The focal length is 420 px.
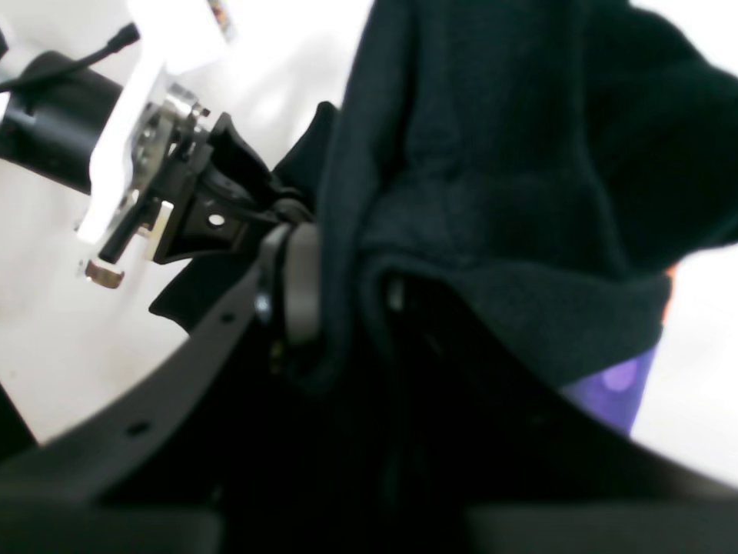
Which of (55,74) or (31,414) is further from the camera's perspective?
(31,414)

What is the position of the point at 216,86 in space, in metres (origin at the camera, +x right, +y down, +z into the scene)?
(-0.116, -0.144, 0.312)

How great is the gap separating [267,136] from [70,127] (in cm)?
14.5

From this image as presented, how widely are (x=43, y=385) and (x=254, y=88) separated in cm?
26.3

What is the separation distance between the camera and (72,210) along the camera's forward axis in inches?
12.33

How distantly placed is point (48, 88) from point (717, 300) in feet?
1.112

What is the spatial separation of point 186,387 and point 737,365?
0.275 metres

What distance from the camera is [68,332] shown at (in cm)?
29.2

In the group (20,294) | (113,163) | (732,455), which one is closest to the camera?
(113,163)

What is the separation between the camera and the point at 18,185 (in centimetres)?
32.8

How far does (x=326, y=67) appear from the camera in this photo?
0.300 meters

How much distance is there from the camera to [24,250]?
312 millimetres

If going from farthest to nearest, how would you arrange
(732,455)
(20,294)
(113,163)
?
(20,294) → (732,455) → (113,163)

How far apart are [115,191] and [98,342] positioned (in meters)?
0.171

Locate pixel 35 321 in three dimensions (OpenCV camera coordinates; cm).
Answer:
(-24.9, 3.3, 29.8)

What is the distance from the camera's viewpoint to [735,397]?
22.6cm

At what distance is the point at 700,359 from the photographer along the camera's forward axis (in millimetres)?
233

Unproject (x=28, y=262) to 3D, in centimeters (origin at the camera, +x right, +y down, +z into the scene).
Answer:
(-26.6, -1.1, 31.0)

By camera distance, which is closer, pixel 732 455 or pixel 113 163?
pixel 113 163

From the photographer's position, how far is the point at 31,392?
28.6 centimetres

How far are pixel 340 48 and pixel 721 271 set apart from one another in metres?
0.273

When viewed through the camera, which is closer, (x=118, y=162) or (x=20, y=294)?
(x=118, y=162)

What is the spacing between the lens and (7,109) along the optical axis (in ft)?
0.530
